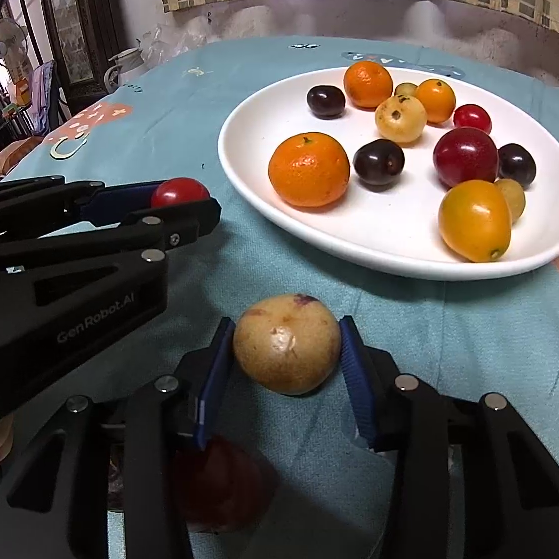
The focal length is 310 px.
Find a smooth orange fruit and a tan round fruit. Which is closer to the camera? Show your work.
Smooth orange fruit: pixel (308, 168), depth ≈ 15.1 cm
Tan round fruit: pixel (286, 339), depth ≈ 10.1 cm
Comparison: 10.1 < 15.1
Closer to the camera: tan round fruit
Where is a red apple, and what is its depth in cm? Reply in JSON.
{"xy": [464, 154], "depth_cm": 14.8}
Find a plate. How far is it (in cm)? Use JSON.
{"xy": [386, 231], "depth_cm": 15.7}
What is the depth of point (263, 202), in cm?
13.5
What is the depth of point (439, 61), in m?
0.35
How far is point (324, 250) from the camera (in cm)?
12.2
